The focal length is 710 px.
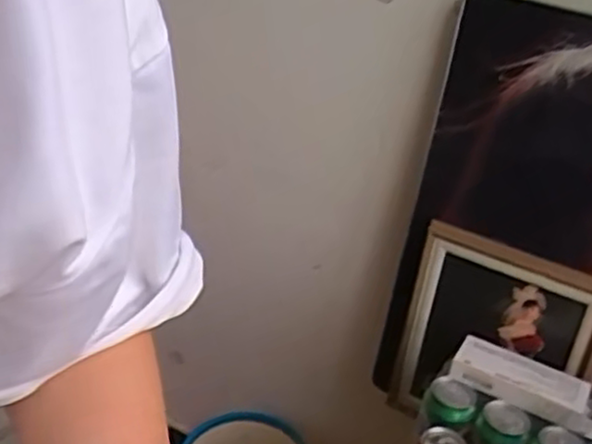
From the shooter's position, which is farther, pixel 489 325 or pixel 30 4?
pixel 489 325

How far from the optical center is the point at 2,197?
236 mm

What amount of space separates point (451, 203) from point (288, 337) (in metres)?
0.518

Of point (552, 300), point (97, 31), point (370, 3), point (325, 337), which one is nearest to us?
point (97, 31)

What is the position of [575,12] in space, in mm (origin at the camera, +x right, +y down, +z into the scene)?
(346, -259, 875)

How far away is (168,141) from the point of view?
341mm

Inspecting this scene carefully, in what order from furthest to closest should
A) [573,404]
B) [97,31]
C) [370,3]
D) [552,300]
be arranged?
[370,3]
[552,300]
[573,404]
[97,31]

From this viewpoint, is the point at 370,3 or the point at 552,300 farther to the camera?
the point at 370,3

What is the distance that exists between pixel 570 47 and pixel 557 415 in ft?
1.441

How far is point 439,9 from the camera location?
980mm

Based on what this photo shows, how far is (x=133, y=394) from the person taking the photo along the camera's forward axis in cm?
35.5

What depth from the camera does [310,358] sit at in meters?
1.314

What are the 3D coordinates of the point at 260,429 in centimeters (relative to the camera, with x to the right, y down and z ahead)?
(-6.9, 40.3, 138.2)

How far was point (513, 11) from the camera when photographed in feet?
2.966

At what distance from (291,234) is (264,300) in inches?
5.99

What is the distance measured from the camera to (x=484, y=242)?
0.945 metres

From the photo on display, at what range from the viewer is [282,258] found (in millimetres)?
1391

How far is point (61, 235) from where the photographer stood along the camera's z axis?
25.6cm

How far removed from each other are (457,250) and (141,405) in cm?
69.0

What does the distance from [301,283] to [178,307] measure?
96.7 centimetres

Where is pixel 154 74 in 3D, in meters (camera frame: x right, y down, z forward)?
(-0.063, -0.066, 0.319)

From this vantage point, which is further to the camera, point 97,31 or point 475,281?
point 475,281

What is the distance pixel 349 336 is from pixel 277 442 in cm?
28.7
